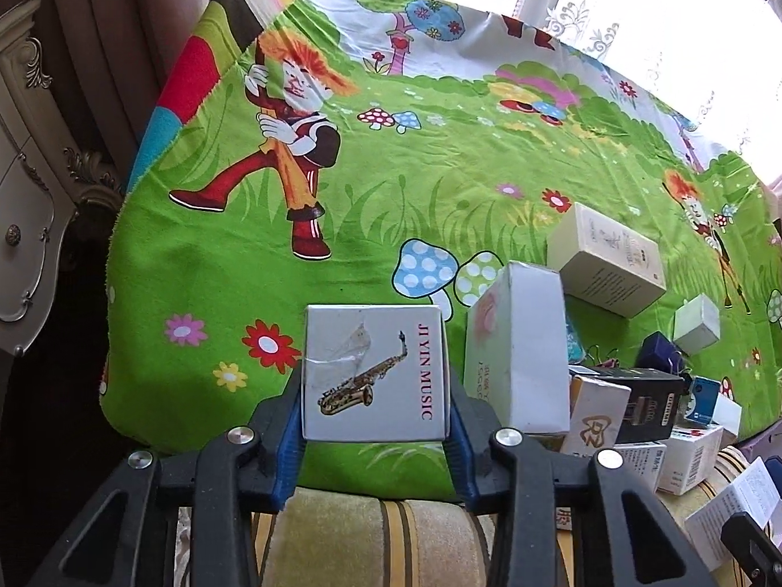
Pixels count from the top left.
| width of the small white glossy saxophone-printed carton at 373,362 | 4.1 cm |
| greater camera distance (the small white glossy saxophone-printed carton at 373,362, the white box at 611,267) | the white box |
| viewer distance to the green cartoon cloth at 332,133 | 30.9 cm |
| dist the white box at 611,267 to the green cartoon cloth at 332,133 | 26.3 cm |
